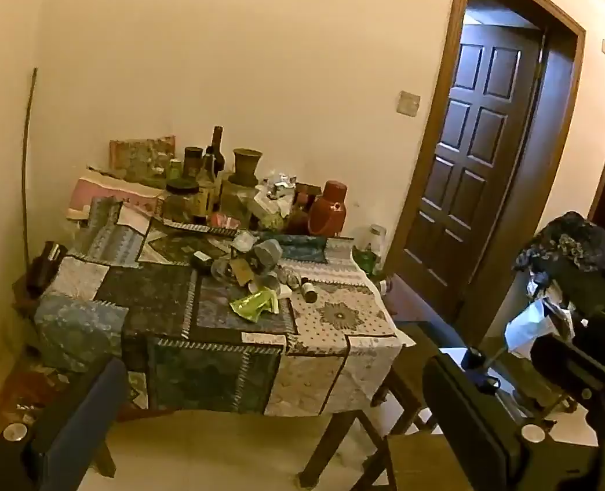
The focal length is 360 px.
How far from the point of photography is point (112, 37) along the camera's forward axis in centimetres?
96.1

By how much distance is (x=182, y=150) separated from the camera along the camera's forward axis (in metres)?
1.206

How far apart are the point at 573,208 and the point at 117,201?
2.270 m

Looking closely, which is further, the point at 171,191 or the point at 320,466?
the point at 320,466

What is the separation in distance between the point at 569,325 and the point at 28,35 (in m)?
2.494

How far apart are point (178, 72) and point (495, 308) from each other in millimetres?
2038

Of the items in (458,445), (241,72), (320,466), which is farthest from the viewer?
(241,72)

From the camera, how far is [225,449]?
112.7 cm

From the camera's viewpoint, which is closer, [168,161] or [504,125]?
[168,161]

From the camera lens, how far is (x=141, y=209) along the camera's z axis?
894mm

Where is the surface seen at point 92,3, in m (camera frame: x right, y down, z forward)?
(-0.716, -0.873, 0.877)

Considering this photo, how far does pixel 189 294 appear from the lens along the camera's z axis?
2.390 ft

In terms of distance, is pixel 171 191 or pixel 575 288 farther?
pixel 575 288

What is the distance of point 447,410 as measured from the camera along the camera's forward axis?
0.095 meters

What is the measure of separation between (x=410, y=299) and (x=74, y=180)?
217.7cm

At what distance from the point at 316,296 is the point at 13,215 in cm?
115.8

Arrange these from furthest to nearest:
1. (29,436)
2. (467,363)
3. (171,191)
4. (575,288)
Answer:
(467,363), (575,288), (171,191), (29,436)

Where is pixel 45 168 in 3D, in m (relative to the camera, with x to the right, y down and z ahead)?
(-0.994, -0.312, 1.104)

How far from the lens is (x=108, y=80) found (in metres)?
1.032

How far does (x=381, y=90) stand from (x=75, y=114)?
114.4 centimetres

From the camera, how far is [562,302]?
4.568 feet

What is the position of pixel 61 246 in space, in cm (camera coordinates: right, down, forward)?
(-96.5, -0.3, 120.0)

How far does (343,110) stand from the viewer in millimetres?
1247
